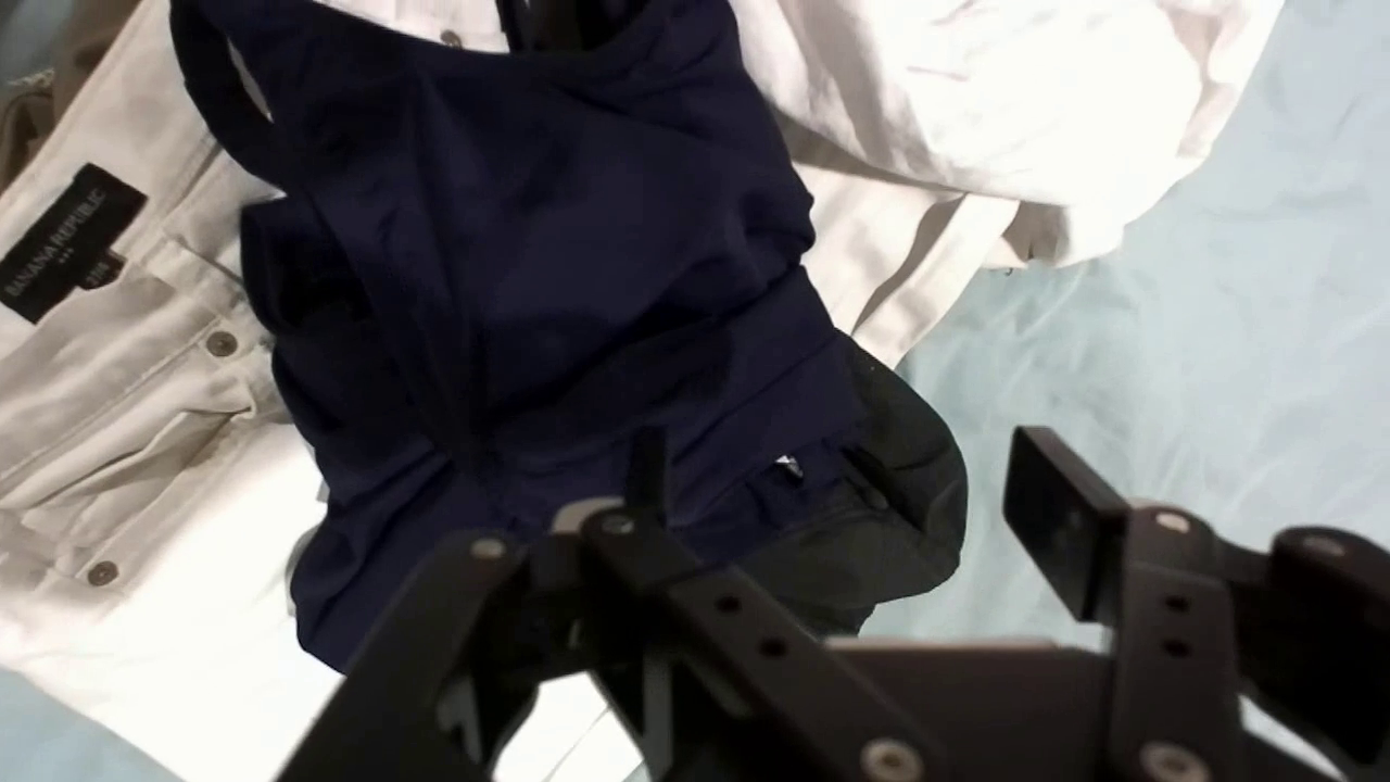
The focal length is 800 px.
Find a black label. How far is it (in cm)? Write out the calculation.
Location: (71, 246)
Endpoints: (19, 314), (130, 186)
Size in the image = √((130 - 19)² + (314 - 186)²) = 169 px
Actual size ≈ 5.5 cm
Depth = focal length × actual size / size in the image = 800 × 5.5 / 169 = 26.0 cm
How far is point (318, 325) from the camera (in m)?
0.291
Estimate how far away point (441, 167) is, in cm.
23.9
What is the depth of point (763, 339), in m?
0.280
